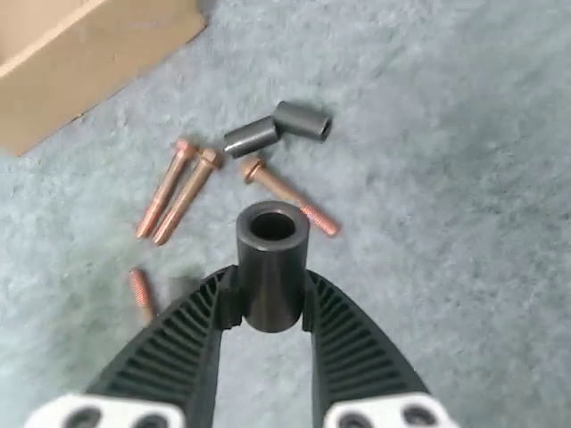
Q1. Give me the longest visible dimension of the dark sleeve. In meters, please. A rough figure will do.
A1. About 0.04m

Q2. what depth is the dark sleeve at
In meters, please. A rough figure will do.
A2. About 0.11m

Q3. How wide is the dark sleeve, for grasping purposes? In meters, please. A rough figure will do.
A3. About 0.02m

